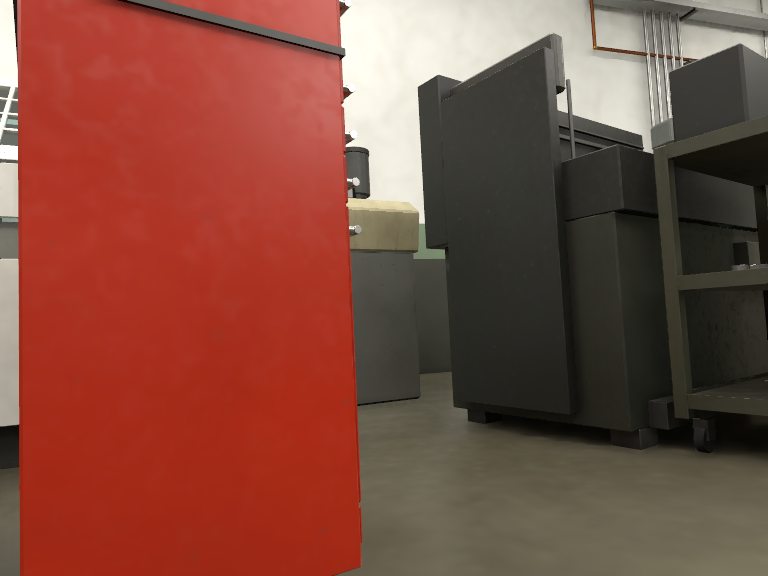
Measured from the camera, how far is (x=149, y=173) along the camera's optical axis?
589 millimetres

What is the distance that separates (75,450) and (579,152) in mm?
2702

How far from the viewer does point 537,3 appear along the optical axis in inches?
194.31

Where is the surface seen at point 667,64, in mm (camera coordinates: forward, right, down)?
(5341, 2777, -2190)

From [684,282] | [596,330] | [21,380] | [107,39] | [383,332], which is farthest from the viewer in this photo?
[383,332]

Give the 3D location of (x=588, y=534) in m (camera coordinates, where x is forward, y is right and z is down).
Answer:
(1.028, 0.386, 0.465)

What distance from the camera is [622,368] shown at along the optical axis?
162.6 cm

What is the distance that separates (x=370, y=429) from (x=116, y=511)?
165.7 cm

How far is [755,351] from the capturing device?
2.151 meters

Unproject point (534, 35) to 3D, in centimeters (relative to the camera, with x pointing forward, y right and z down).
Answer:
(489.9, 135.2, -226.9)

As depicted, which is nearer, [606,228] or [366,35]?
[606,228]

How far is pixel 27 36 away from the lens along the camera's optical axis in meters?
0.538

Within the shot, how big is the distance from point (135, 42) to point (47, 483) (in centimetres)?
46.1

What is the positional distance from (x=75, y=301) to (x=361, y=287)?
7.561 feet

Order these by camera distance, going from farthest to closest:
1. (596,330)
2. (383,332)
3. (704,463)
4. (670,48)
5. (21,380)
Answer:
(670,48) → (383,332) → (596,330) → (704,463) → (21,380)

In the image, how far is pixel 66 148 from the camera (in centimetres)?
54.9

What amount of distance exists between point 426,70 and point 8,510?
4183 millimetres

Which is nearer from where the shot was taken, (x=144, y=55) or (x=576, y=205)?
(x=144, y=55)

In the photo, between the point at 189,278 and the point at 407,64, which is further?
the point at 407,64

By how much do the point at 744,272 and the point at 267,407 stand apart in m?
1.370

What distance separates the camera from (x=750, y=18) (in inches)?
216.18

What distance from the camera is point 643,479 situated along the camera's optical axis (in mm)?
1348

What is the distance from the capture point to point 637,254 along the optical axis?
5.598 feet
